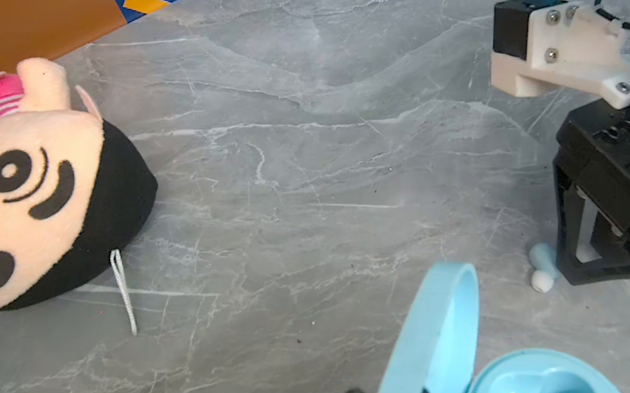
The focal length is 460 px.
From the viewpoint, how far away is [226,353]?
0.951 ft

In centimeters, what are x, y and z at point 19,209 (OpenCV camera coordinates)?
(-15.0, 0.4, 27.1)

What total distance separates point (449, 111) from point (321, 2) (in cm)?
19.7

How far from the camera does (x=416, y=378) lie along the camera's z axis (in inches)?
3.57

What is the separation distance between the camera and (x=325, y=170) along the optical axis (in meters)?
0.348

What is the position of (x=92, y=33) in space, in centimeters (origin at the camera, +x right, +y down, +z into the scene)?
(-23.1, -16.5, 52.4)

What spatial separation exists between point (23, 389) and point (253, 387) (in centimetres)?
13.4

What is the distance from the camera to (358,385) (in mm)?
263

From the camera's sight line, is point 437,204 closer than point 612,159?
No

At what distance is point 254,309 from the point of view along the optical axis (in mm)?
301

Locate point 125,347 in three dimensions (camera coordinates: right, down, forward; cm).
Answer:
(-10.8, 8.1, 30.7)

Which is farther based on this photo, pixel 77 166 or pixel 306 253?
pixel 306 253

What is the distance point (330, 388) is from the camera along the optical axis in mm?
265

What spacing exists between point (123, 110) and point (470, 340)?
38.5cm

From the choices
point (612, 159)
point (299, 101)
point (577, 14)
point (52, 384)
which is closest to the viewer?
point (612, 159)

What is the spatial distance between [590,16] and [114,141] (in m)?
0.268

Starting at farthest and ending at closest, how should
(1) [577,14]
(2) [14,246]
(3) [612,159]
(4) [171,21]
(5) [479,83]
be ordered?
(4) [171,21] → (5) [479,83] → (2) [14,246] → (1) [577,14] → (3) [612,159]

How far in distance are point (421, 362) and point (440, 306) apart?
0.047 ft

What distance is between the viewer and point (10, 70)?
0.507m

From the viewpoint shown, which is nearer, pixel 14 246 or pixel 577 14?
pixel 577 14

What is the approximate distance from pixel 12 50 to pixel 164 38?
0.145 meters

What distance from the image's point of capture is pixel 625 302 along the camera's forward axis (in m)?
0.251

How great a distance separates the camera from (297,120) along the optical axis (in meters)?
0.382
